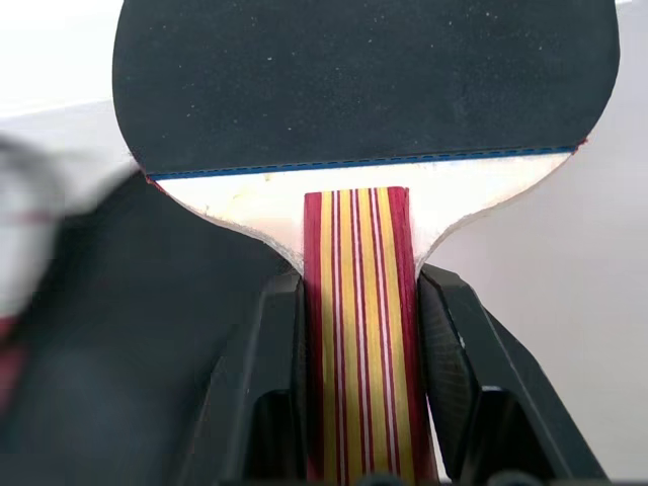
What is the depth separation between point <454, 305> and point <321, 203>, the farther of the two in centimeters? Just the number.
2
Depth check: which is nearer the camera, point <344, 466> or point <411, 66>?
point <344, 466>
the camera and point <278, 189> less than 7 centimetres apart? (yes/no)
no
